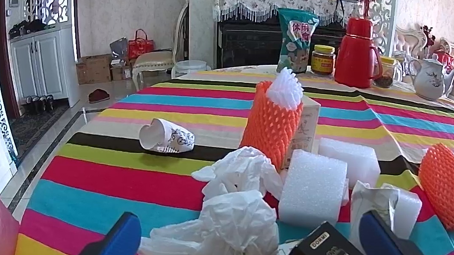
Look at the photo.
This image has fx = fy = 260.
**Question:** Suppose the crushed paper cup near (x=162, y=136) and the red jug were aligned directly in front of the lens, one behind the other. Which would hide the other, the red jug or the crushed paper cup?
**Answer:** the crushed paper cup

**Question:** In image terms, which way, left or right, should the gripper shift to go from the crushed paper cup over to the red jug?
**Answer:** right

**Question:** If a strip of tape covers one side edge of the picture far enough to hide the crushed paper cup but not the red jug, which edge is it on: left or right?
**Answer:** left

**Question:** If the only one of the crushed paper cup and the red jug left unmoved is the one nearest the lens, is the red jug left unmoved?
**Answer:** no

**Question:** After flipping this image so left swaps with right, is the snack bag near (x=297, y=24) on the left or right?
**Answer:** left

